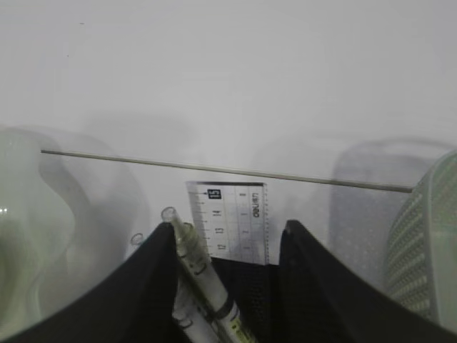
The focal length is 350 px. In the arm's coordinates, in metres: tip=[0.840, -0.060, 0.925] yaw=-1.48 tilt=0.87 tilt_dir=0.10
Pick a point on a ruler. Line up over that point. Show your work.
Ruler: pixel (229, 210)
Going straight down, the gripper lands at: (226, 244)
Error right in the image: about 0.001 m
Error up in the image: about 0.009 m
Image right, in the arm's axes = (cos(yaw), sin(yaw)) = (cos(-1.48), sin(-1.48)) = (0.091, -0.996)
Image up, in the arm's axes = (-sin(yaw), cos(yaw)) = (0.996, 0.091)
Move = error right * image right + error up * image up = 0.001 * (0.091, -0.996) + 0.009 * (0.996, 0.091) = (0.009, 0.000) m
New position = tip + move = (0.840, -0.060) + (0.009, 0.000) = (0.849, -0.060) m
Distance to move = sqrt(0.009^2 + 0.000^2) = 0.009 m
Lined up before the move (within 0.02 m)? 0.009 < 0.02, so yes
